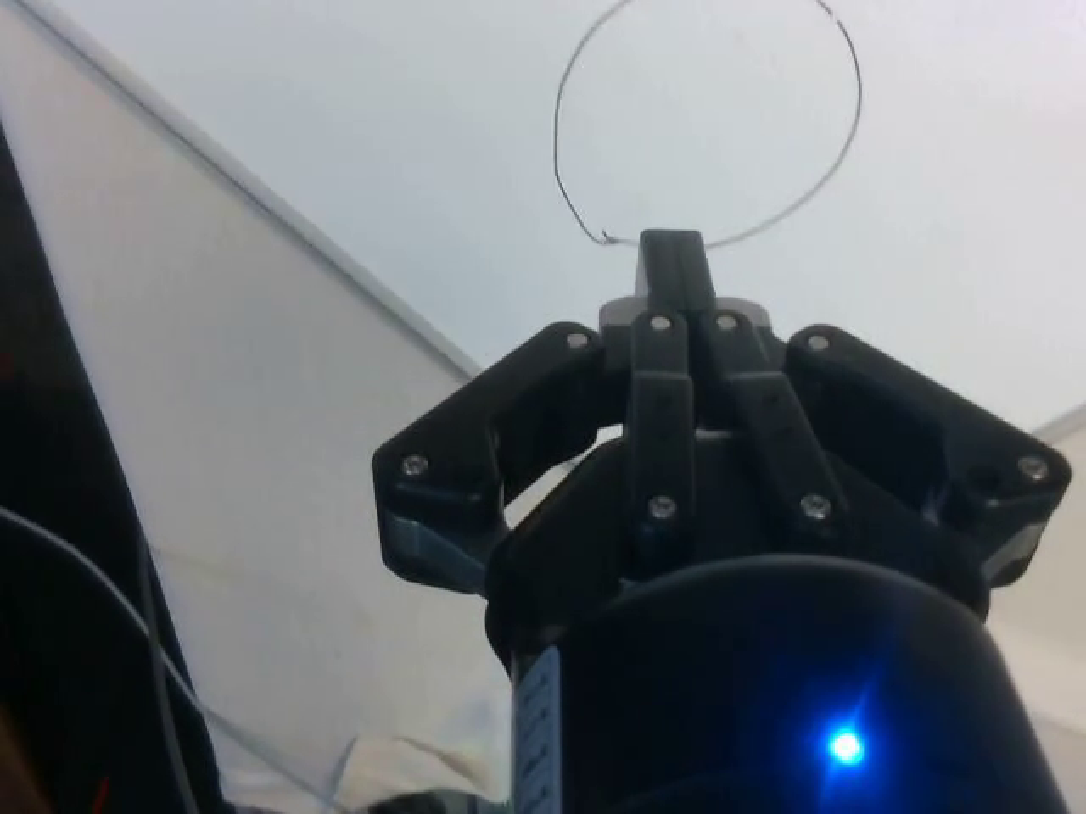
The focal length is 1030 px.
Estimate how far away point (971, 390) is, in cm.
59.8
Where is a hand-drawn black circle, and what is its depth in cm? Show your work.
Pixel: (710, 117)
Edges: (554, 124), (857, 124)
Size in pixels = 857 − 554 = 303 px
Actual size ≈ 14.4 cm
Distance from the camera = focal length × actual size ÷ size in pixels = 1030 × 14.4 ÷ 303 = 49.0 cm
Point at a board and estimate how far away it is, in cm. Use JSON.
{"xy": [951, 219], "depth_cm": 52.3}
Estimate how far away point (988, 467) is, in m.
0.15
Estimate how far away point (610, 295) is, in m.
0.57
